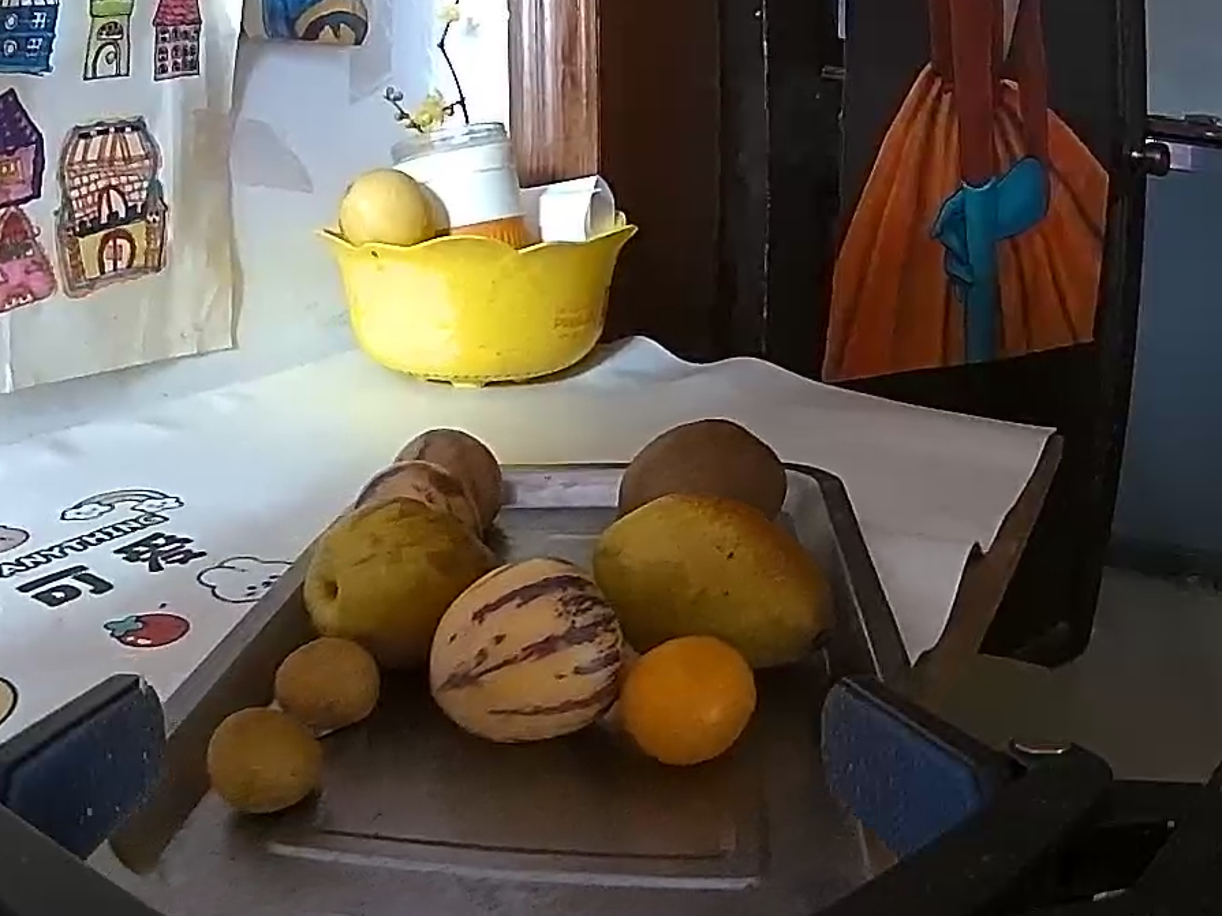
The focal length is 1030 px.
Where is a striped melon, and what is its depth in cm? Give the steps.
Location: (529, 650)
Edges: (446, 715), (607, 600)
Apparent size = sqrt((607 - 446)^2 + (715 - 600)^2) = 198 px
Real size: about 5.1 cm
Distance from the camera = focal length * real size / apparent size = 1030 * 5.1 / 198 = 26.5 cm
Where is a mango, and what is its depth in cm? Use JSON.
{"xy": [710, 575], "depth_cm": 27.3}
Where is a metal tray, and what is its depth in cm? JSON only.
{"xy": [509, 836], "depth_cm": 23.1}
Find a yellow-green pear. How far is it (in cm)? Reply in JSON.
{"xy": [391, 575], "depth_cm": 28.7}
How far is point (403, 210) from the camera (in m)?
0.592
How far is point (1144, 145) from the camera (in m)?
1.216
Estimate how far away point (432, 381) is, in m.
0.663
